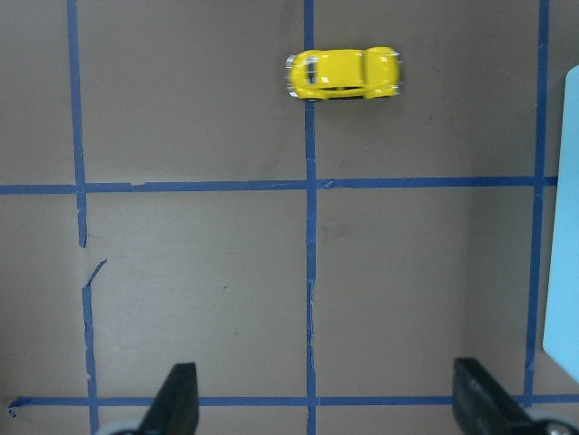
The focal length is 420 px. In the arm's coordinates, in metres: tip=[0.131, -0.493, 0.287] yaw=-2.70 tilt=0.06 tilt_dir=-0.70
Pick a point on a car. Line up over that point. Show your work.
Car: at (320, 74)
Going straight down, the gripper lands at: (311, 261)
Offset right in the picture ≈ 0.012 m
Offset up in the picture ≈ 0.186 m
Picture right, in the arm's axes = (cos(yaw), sin(yaw)) = (cos(-2.70), sin(-2.70)) = (-0.904, -0.427)
Picture up, in the arm's axes = (-sin(yaw), cos(yaw)) = (0.427, -0.904)
Move = offset right × picture right + offset up × picture up = 0.012 × (-0.904, -0.427) + 0.186 × (0.427, -0.904) = (0.069, -0.173) m
New position = tip + move = (0.131, -0.493) + (0.069, -0.173) = (0.200, -0.666) m
Distance to move = √(0.069² + (-0.173)²) = 0.186 m
Lined up already (within 0.02 m)? 0.186 ≥ 0.02, so no
